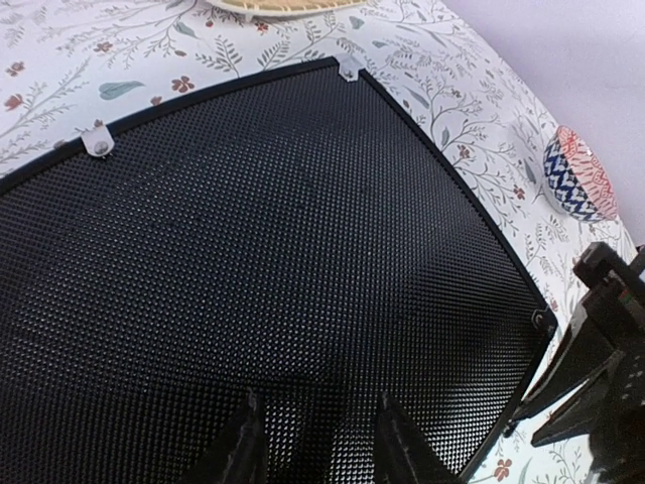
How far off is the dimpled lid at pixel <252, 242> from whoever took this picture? 121 mm
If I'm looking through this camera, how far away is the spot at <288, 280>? 120 mm
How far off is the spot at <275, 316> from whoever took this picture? 113 mm
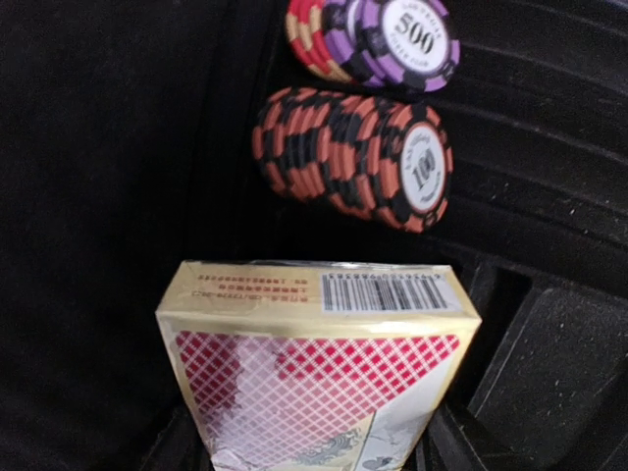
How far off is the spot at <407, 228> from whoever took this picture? 97 mm
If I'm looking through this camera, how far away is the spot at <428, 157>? 98 mm
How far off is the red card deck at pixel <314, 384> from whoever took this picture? 65 mm
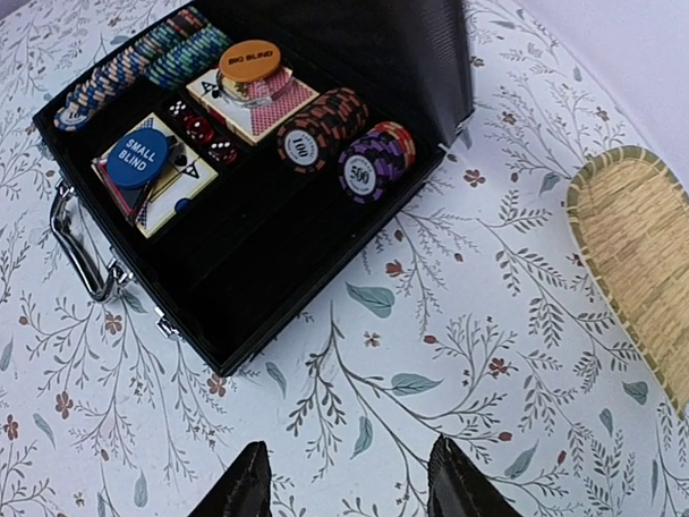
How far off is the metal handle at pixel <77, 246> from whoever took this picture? 251 mm
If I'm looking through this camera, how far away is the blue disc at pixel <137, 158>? 233 mm
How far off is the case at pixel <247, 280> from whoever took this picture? 241 mm
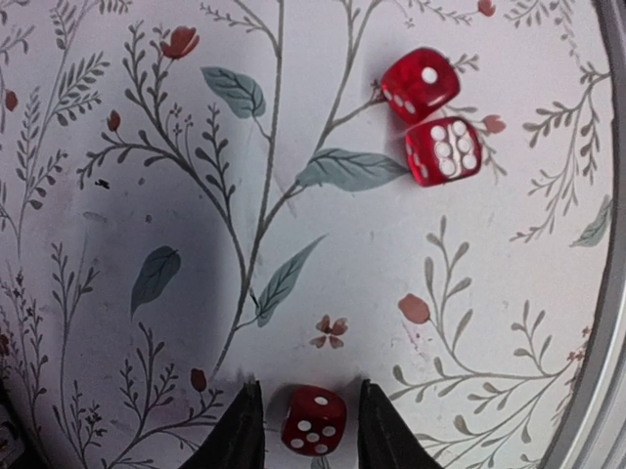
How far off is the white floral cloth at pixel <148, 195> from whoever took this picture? 91 mm
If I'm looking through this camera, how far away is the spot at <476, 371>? 93 mm
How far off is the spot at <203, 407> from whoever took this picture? 95 mm
